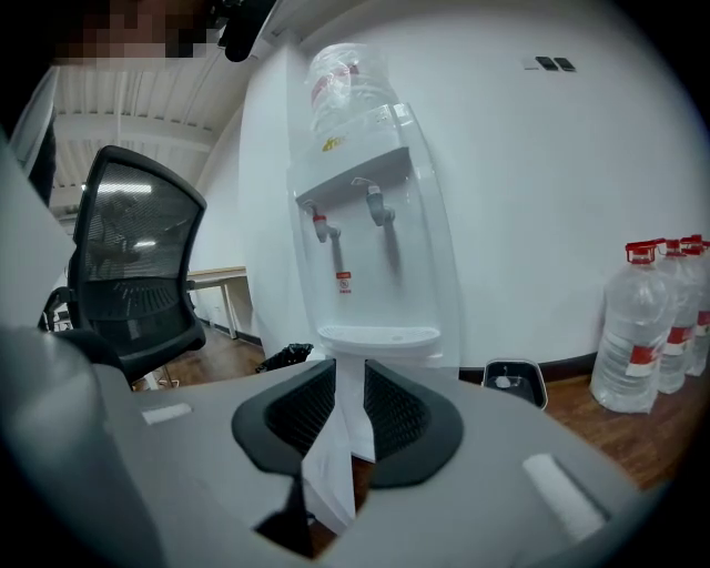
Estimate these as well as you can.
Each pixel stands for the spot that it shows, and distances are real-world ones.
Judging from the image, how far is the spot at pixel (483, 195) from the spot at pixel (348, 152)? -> Around 47.7 centimeters
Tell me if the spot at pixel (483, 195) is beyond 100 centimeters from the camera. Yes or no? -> No
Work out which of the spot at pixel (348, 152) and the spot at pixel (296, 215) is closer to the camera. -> The spot at pixel (348, 152)
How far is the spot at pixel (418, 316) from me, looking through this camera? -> Around 25.9 centimeters
